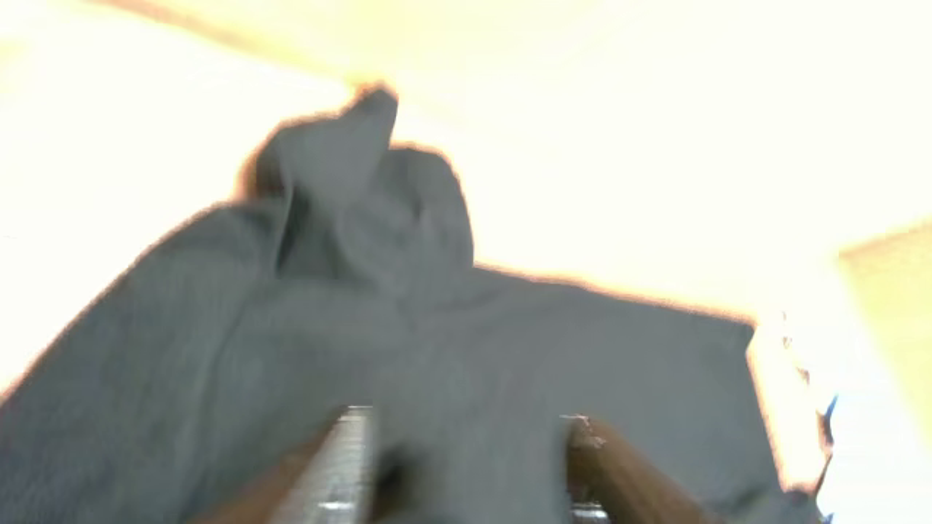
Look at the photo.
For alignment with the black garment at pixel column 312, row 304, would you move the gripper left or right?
left

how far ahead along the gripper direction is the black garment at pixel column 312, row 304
roughly 163 mm

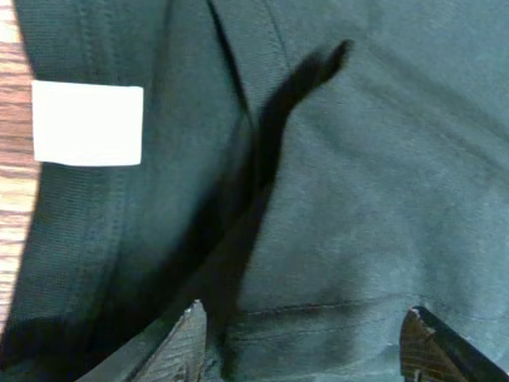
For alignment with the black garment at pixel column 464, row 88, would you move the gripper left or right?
right

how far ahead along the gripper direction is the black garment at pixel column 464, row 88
roughly 115 mm

